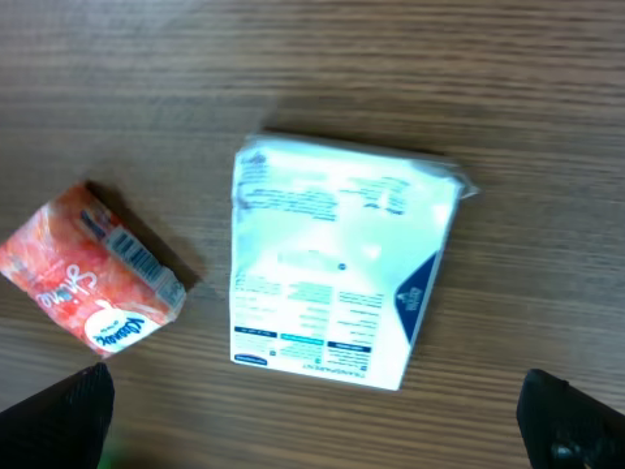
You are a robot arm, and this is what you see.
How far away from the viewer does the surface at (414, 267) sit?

about 15.8 cm

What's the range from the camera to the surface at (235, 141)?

about 17.2 cm

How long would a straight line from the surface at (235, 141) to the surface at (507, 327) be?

about 14.8 cm

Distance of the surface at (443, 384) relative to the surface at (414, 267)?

about 9.4 cm

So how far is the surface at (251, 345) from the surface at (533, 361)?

about 13.4 cm

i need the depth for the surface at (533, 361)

about 20.1 cm

